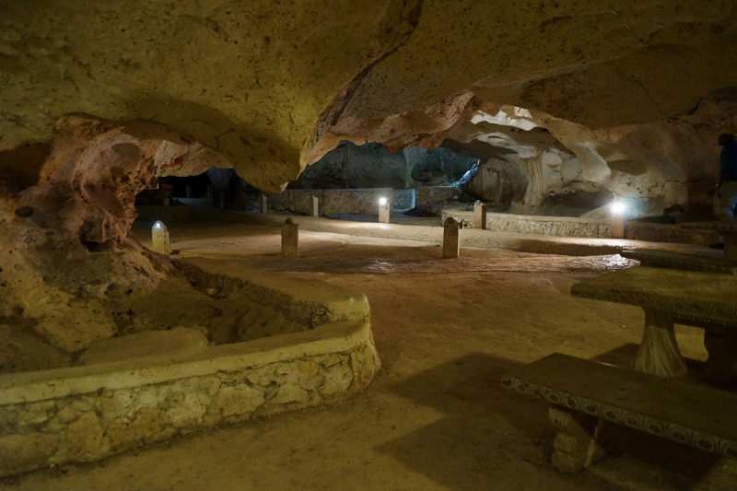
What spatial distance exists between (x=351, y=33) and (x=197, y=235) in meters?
12.8

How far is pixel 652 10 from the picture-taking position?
14.9 ft

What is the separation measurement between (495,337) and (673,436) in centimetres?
287

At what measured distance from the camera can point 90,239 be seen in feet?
17.0

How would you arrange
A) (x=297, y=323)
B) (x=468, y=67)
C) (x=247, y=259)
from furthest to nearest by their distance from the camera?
1. (x=247, y=259)
2. (x=468, y=67)
3. (x=297, y=323)

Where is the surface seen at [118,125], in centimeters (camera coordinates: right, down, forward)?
(-250, -120, 473)

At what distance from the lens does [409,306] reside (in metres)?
6.07

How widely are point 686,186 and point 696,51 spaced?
25.7 feet

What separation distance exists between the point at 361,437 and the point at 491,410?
978 mm

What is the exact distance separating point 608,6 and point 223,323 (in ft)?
15.9

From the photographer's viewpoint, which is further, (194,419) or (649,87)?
(649,87)

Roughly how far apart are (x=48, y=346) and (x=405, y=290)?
4.31 meters

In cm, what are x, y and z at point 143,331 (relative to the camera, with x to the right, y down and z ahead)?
(-218, 83, 458)

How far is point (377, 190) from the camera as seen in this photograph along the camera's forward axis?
22.1 meters

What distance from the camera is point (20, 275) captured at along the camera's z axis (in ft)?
14.2

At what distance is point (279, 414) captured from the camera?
335 cm

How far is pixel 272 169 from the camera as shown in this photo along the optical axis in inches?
192

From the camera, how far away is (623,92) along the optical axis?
258 inches

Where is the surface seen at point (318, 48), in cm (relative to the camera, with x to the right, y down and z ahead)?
(-45, -176, 422)

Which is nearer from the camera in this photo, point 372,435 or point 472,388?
point 372,435

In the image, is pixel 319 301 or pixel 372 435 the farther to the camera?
pixel 319 301

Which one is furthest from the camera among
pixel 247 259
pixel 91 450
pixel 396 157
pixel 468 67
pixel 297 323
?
pixel 396 157

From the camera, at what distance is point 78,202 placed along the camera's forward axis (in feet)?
16.9
